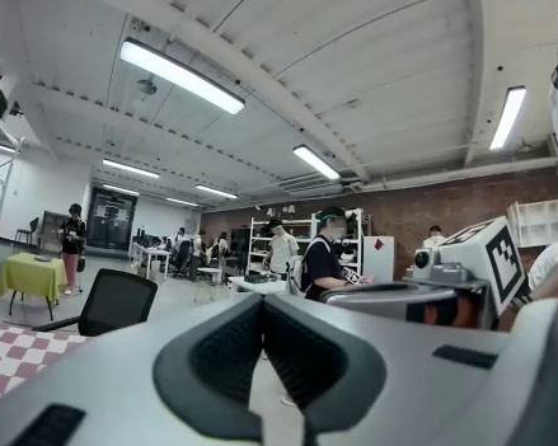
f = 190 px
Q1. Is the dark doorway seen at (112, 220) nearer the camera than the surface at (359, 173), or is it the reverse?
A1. The surface at (359, 173), it seems.

